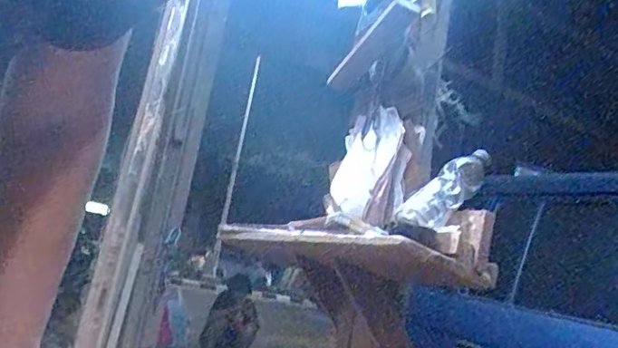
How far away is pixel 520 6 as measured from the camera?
3.288 ft

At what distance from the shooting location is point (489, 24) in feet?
3.549

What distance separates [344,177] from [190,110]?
87.2cm

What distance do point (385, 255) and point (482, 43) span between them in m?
0.453

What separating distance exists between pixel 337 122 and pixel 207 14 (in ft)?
2.427

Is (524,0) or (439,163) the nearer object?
(524,0)

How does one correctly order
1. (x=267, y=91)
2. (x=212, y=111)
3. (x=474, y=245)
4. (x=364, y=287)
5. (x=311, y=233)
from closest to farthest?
(x=474, y=245) → (x=311, y=233) → (x=364, y=287) → (x=267, y=91) → (x=212, y=111)

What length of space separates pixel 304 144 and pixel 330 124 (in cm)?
14.1

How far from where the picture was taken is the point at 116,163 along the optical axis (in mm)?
1705

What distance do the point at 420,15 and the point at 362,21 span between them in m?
0.153

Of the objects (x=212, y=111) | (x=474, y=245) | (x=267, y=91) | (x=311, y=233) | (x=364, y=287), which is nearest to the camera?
(x=474, y=245)

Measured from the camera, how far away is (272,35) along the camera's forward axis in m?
1.623

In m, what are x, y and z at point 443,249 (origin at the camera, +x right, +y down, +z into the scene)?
(0.200, 0.113, 0.838)

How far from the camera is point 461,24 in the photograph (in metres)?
1.177

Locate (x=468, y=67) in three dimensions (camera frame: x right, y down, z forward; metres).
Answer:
(0.320, -0.213, 1.124)

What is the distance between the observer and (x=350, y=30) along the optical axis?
128.0cm

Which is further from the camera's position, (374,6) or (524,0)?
(374,6)

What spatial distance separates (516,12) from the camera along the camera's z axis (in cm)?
100.6

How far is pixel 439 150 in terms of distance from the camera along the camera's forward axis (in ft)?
3.742

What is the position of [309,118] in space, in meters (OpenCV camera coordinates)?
(0.001, -0.140, 1.412)

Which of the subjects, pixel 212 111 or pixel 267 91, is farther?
pixel 212 111

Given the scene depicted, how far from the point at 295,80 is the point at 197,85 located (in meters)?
0.449

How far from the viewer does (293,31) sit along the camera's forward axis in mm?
1557
